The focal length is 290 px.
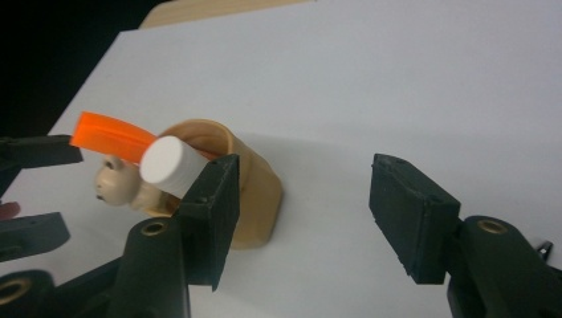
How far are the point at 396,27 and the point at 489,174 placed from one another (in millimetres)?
149

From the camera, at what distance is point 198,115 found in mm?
313

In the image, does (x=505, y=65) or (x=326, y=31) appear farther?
(x=326, y=31)

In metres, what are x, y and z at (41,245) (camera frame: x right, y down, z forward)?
(-0.131, 0.048, 0.157)

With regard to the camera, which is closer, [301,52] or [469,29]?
[469,29]

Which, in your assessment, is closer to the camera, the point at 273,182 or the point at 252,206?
the point at 252,206

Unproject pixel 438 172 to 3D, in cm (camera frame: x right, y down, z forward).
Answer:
(9.9, 0.9, 18.0)

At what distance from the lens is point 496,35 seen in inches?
8.08

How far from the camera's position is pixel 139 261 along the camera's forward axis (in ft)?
0.192

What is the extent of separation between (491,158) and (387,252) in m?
0.084

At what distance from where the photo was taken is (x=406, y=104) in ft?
0.693

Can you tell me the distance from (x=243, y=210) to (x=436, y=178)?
0.121 meters

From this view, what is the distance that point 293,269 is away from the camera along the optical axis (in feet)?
0.627

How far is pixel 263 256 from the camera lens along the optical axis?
0.205m

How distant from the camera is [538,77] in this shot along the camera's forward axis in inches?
7.08

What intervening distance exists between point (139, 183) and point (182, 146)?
5.0cm

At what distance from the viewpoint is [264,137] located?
0.843ft

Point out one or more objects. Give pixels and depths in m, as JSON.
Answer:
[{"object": "cup", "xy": [256, 199], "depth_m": 0.181}]
